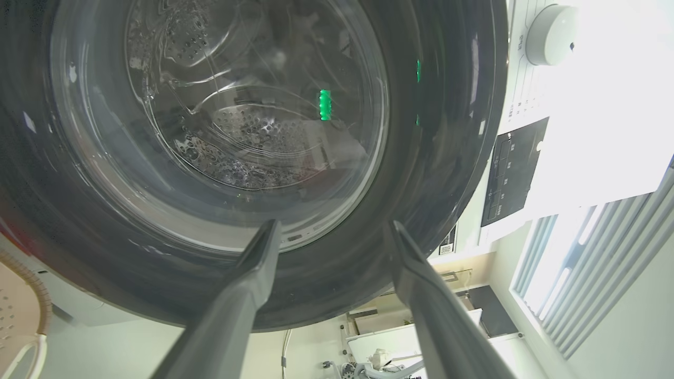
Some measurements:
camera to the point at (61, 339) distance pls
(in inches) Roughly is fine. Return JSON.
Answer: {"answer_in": 16}
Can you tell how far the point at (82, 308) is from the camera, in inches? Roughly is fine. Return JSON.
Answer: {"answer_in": 15}
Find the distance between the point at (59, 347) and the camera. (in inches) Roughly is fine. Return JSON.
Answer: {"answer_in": 16}
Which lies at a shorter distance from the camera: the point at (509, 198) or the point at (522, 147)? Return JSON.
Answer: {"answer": "point at (522, 147)"}
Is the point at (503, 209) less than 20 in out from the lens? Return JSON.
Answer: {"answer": true}
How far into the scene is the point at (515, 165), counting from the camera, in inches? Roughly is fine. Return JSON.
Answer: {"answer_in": 11}
